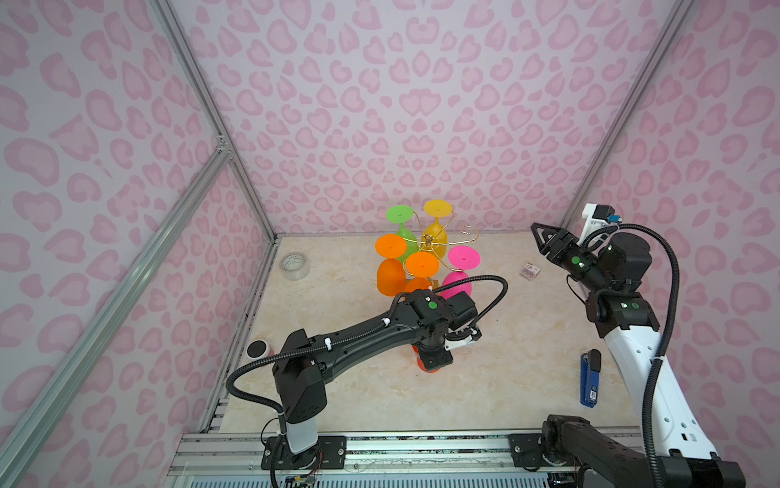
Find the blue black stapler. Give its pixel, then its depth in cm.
(589, 380), 82.9 cm
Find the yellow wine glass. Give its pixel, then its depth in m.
(435, 243), 0.766 m
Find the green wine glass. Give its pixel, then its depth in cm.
(401, 214), 82.3 cm
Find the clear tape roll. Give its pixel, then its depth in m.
(294, 266), 1.125 m
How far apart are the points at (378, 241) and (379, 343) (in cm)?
30.7
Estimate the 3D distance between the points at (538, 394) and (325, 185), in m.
0.947
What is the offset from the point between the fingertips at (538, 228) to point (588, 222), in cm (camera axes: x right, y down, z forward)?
5.8, -0.3, -9.2
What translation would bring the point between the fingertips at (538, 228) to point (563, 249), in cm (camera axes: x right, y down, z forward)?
0.5, 5.2, -9.7
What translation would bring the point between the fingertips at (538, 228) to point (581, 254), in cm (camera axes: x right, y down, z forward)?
4.0, 6.2, -10.0
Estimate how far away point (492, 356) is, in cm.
90.8
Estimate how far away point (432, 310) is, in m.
0.530
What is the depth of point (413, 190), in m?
1.117
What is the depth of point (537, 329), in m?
0.968
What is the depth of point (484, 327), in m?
0.971
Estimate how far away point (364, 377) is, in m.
0.872
